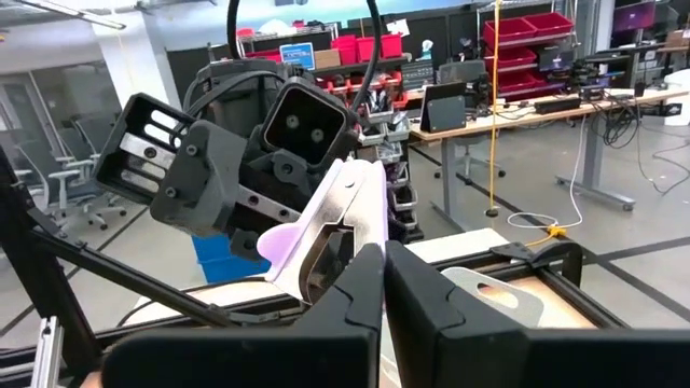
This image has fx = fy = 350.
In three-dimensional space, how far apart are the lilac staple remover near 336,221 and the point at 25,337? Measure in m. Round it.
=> 2.79
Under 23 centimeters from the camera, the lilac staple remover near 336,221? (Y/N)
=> Y.
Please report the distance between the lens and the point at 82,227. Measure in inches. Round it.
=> 131
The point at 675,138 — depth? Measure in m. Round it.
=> 3.66
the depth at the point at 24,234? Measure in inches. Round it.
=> 17
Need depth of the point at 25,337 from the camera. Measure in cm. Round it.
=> 201
